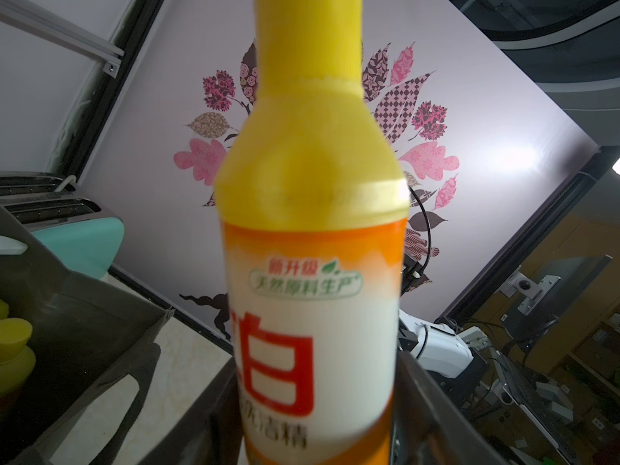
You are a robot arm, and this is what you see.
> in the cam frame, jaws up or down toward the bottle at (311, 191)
up
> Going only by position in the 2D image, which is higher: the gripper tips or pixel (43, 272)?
pixel (43, 272)
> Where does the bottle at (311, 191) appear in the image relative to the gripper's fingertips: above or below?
above
